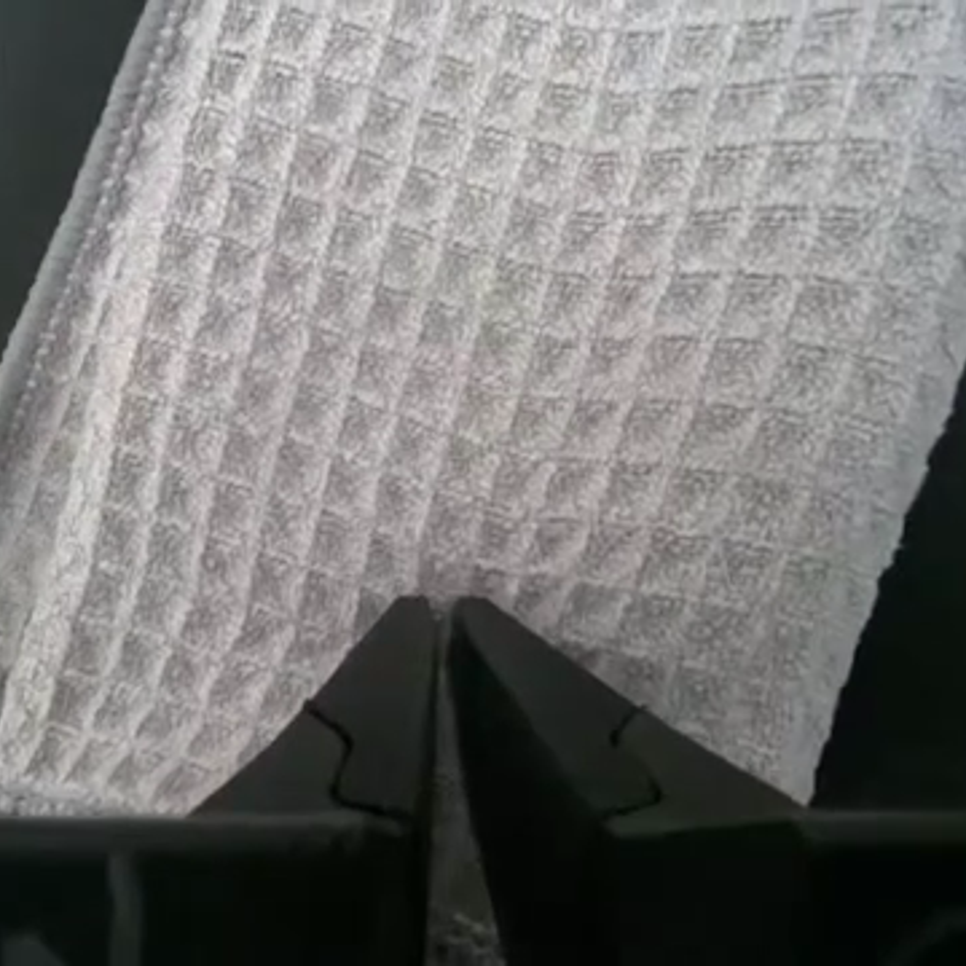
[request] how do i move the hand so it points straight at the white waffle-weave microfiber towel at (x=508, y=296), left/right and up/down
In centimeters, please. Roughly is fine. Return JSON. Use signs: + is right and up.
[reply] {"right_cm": 1, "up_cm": 4}
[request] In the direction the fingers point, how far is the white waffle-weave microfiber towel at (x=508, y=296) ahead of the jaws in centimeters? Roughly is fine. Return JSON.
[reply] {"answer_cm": 2}
